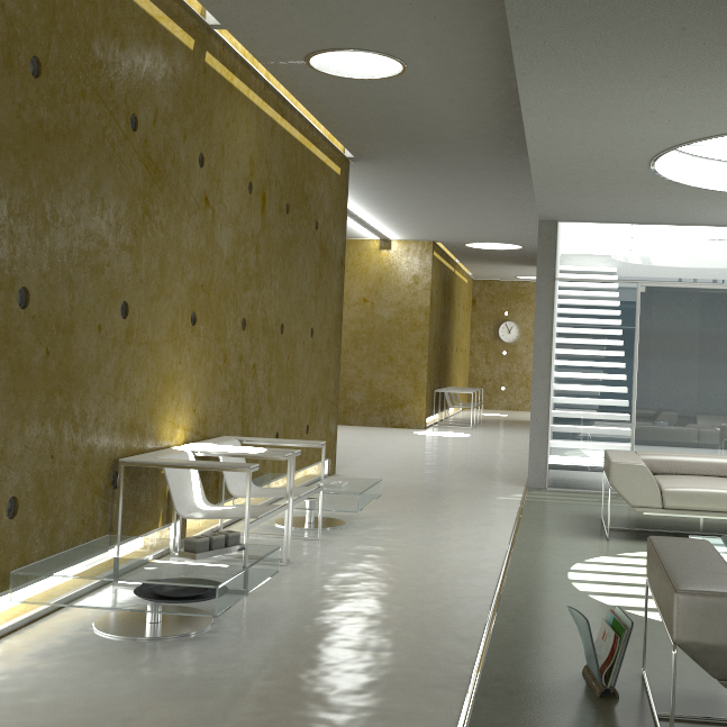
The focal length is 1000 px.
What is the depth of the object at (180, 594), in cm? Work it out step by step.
Opposite edges: (134, 592), (215, 595)
Physical size ≈ 35.7 cm
Apparent size = √((215 − 134)² + (595 − 592)²) = 81 px
Depth = focal length × physical size ÷ apparent size = 1000 × 35.7 ÷ 81 = 440.7 cm
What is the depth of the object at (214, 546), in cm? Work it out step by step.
Opposite edges: (180, 549), (241, 539)
Physical size ≈ 28.9 cm
Apparent size = √((241 − 180)² + (549 − 539)²) = 62 px
Depth = focal length × physical size ÷ apparent size = 1000 × 28.9 ÷ 62 = 466.1 cm
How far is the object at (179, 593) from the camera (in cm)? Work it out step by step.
Opposite edges: (154, 591), (214, 594)
Physical size ≈ 26.5 cm
Apparent size = √((214 − 154)² + (594 − 591)²) = 60 px
Depth = focal length × physical size ÷ apparent size = 1000 × 26.5 ÷ 60 = 441.7 cm
